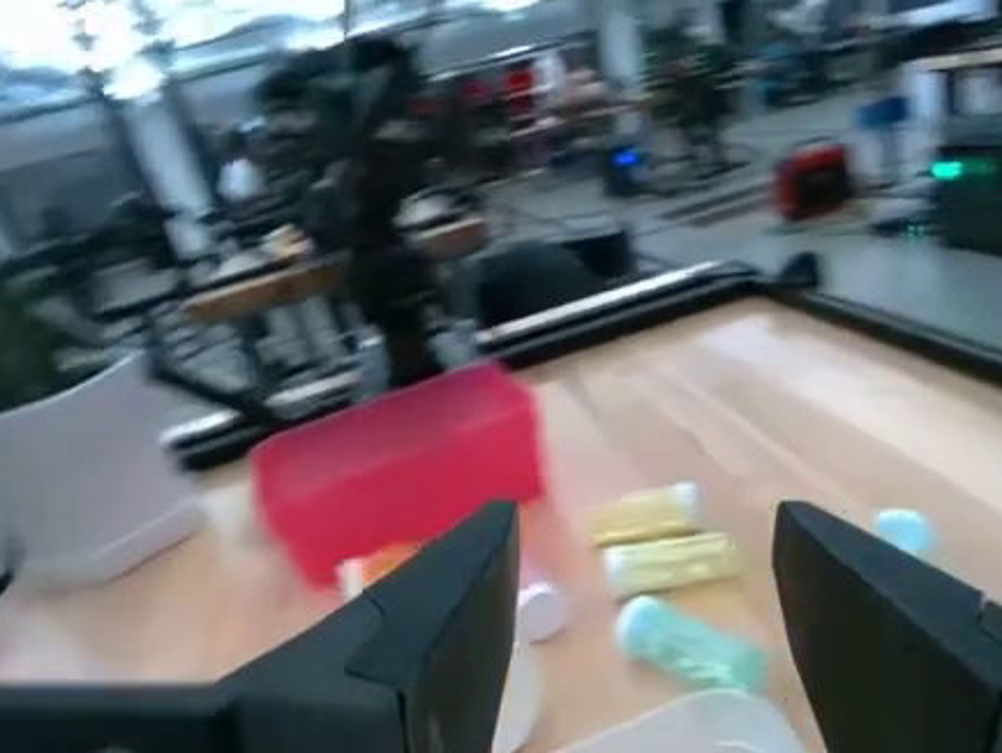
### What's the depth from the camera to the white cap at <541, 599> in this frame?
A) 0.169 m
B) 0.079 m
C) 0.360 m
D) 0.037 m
C

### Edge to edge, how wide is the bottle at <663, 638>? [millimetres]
24 mm.

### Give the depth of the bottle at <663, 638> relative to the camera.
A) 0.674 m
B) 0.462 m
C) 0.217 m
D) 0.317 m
D

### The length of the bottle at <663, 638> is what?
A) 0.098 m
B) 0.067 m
B

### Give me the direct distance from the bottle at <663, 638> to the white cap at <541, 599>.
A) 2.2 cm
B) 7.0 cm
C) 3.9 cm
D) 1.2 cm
B

